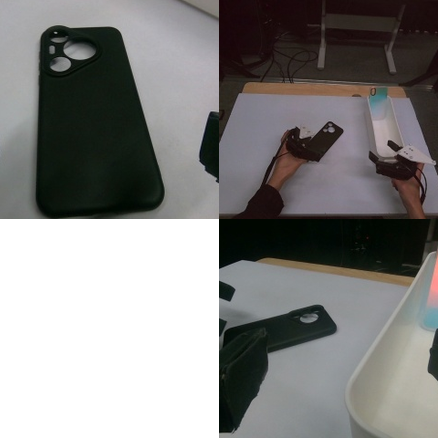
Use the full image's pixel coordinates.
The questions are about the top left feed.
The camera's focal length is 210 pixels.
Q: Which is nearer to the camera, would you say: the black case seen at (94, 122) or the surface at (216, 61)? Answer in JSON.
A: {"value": "black case seen at (94, 122)"}
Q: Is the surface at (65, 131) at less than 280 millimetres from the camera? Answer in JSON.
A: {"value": true}
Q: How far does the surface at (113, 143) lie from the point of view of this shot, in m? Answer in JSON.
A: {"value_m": 0.14}
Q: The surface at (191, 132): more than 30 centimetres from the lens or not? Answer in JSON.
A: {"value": false}
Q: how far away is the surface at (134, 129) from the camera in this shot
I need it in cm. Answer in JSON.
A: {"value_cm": 15}
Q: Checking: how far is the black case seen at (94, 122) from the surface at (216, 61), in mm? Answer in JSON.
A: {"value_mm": 137}
